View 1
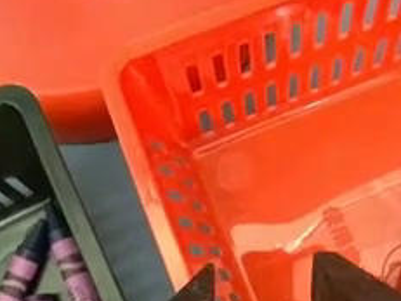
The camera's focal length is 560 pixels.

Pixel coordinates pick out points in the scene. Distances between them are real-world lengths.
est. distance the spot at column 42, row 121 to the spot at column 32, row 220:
5.8 cm
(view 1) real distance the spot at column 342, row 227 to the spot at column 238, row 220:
3.2 cm
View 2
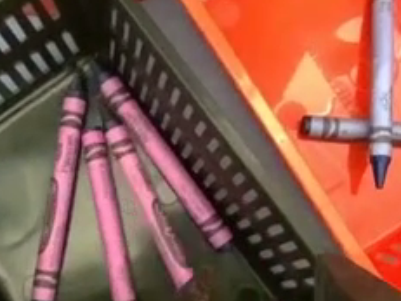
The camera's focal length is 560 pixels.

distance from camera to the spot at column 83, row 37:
21.3 cm
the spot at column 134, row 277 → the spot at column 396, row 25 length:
14.8 cm
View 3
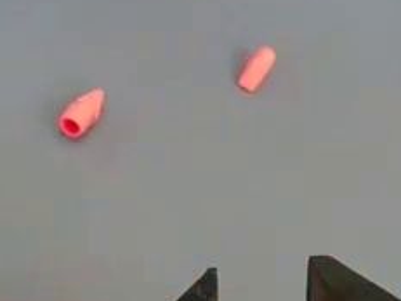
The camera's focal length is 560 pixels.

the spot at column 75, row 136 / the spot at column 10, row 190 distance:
3.5 cm
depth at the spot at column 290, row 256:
24.0 cm
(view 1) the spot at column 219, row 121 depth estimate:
17.1 cm
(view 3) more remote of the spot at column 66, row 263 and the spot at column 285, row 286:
the spot at column 285, row 286
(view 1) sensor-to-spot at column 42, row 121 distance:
13.0 cm
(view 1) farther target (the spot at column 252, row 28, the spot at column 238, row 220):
the spot at column 238, row 220
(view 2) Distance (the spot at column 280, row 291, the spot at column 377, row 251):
4.2 cm
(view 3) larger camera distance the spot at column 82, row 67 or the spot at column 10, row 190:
the spot at column 82, row 67
